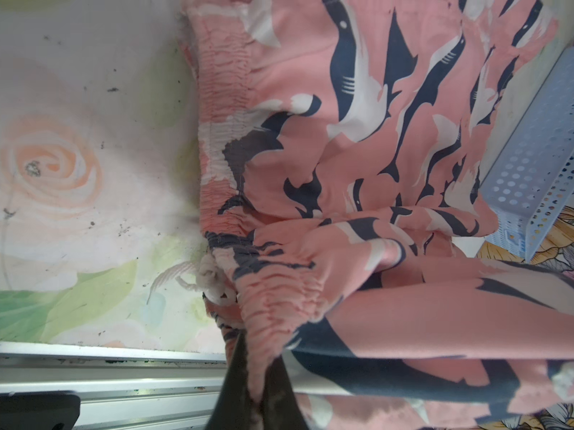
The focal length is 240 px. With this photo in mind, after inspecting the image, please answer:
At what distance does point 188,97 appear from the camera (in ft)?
0.449

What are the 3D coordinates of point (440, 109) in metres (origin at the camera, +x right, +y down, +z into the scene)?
(0.164, -0.108, 0.284)

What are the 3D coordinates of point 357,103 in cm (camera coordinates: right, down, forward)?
(4.9, -7.6, 18.2)

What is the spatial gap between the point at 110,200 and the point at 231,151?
0.076 metres

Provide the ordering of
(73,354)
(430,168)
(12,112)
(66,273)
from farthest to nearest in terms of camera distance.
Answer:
1. (430,168)
2. (73,354)
3. (66,273)
4. (12,112)

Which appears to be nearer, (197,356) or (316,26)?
(316,26)

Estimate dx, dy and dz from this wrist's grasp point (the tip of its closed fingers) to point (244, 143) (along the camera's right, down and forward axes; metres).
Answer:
(-0.014, -0.091, 0.055)

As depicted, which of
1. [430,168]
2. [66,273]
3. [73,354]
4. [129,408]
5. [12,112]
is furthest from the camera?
[430,168]

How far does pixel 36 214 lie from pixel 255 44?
0.476 feet

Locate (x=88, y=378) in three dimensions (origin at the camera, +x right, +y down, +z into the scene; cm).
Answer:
(-15.0, 11.6, 16.8)

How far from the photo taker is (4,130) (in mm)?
94

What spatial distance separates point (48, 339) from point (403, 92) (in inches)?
12.99

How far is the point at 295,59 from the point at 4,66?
0.139 meters

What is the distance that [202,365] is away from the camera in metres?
0.230

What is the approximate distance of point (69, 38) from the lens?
0.097 metres

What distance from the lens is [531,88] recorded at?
1.589 ft

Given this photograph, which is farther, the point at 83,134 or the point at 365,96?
the point at 365,96

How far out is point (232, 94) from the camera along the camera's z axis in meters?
0.135

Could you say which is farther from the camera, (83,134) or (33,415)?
(33,415)

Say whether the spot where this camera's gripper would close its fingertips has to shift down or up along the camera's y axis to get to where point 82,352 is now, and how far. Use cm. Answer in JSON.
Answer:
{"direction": "down", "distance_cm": 4.3}

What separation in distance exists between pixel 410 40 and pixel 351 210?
0.143m

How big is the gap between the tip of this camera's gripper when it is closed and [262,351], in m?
0.025

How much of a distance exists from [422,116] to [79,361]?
366 mm

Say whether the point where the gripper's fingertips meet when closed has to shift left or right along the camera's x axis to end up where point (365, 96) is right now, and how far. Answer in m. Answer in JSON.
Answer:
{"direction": "right", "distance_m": 0.069}

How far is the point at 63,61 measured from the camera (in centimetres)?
9.9

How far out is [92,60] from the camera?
0.343 ft

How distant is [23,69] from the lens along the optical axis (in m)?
0.091
